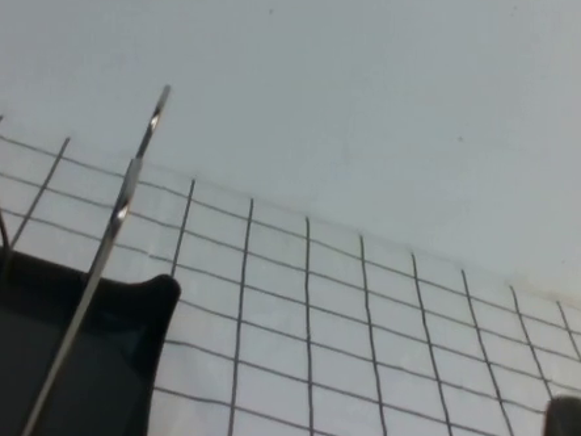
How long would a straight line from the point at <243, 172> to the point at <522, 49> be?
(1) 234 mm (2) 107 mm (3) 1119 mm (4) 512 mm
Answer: (1)
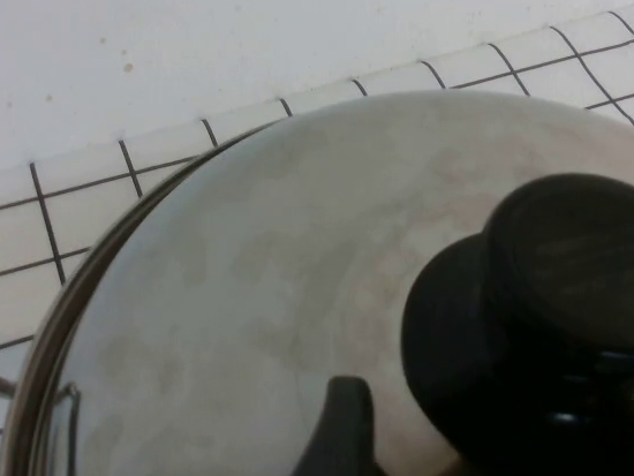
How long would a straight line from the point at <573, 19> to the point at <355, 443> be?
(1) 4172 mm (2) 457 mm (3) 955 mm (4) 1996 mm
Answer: (2)
